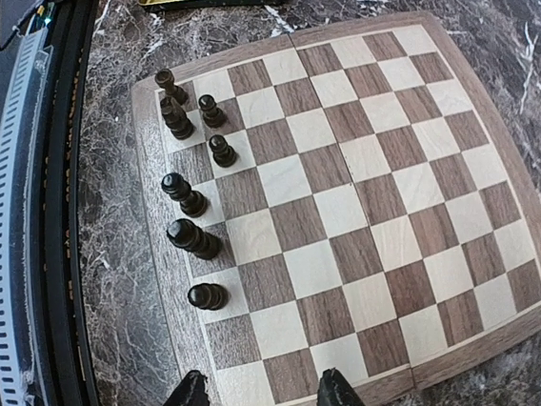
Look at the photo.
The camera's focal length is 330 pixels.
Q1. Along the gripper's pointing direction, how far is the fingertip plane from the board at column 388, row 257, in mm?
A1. 104

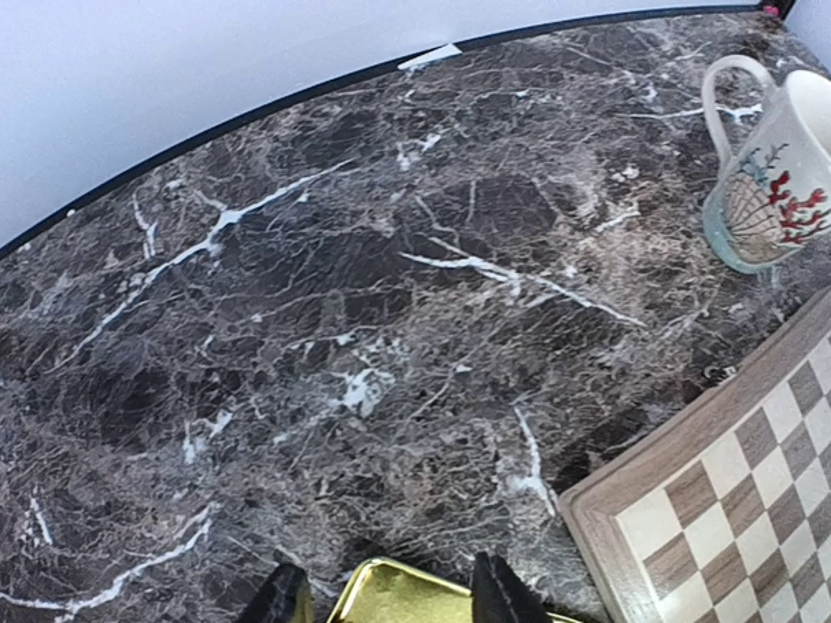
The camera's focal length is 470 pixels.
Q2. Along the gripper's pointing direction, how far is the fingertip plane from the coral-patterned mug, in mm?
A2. 169

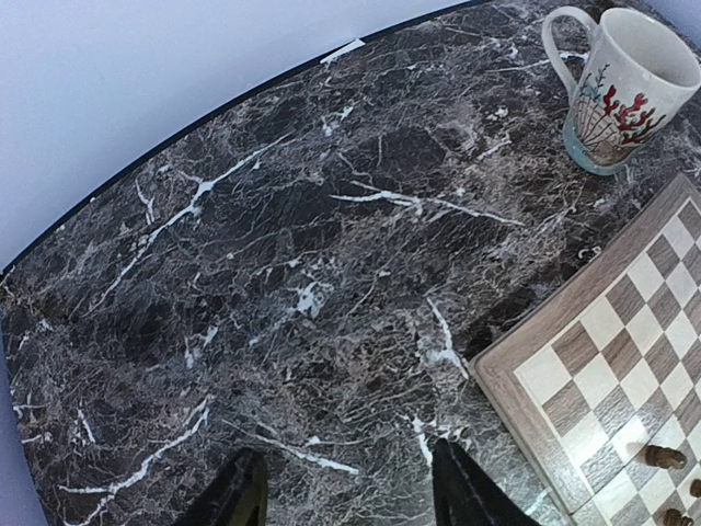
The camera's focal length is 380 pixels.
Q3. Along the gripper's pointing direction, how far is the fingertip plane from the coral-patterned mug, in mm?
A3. 153

